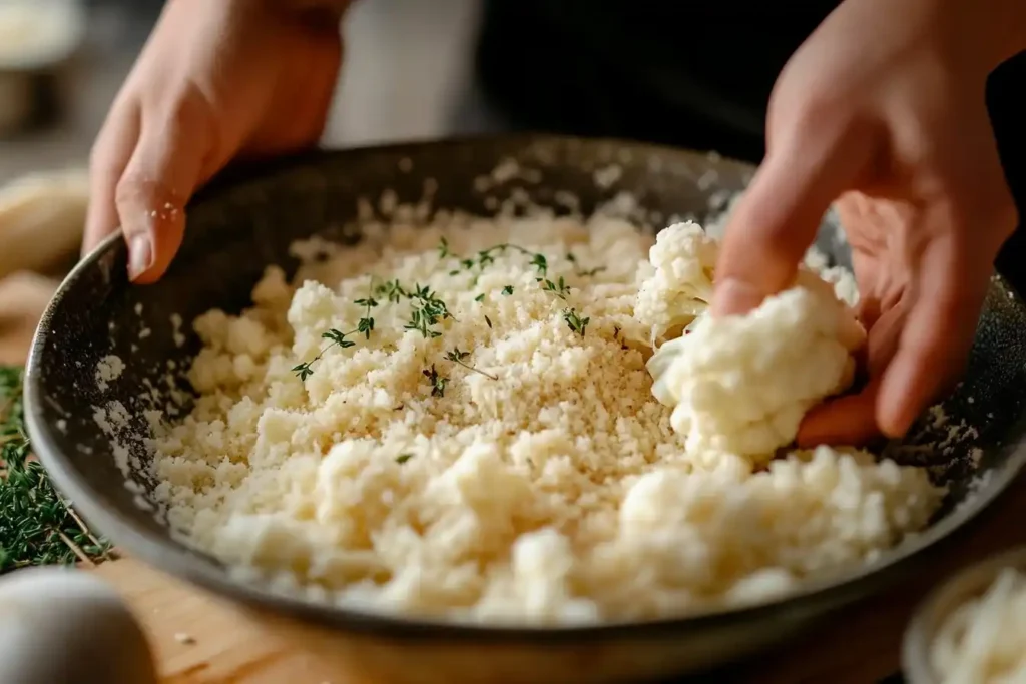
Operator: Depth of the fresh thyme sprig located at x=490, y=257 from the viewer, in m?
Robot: 0.574
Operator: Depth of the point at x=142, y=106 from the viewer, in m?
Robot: 0.584
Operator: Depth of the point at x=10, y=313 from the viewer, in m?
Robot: 0.633
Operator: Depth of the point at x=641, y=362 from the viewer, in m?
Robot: 0.515
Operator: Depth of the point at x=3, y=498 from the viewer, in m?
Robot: 0.522
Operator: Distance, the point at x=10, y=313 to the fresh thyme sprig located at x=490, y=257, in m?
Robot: 0.206
